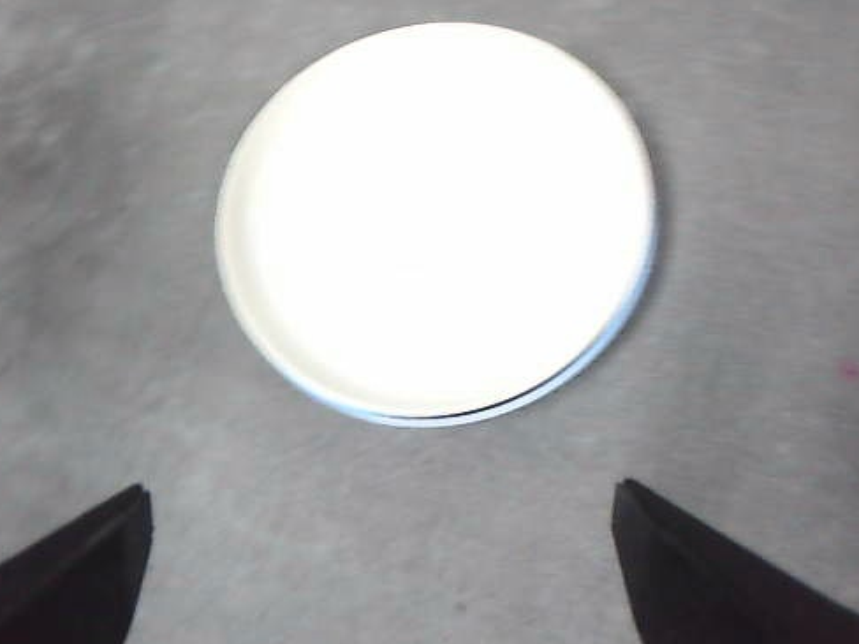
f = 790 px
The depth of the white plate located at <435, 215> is 0.407m.
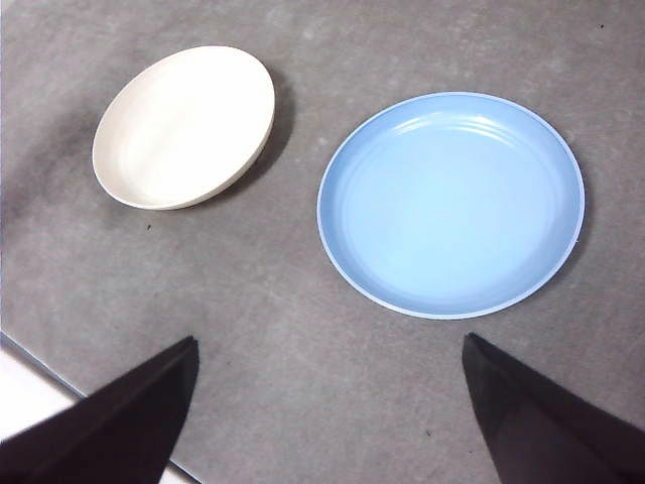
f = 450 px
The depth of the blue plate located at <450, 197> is 0.374m.
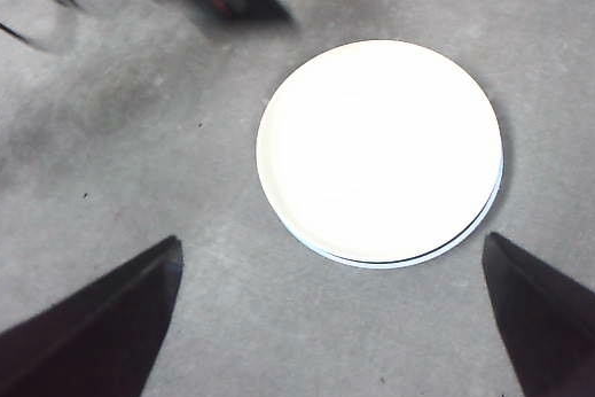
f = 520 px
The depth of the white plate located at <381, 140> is 0.464m.
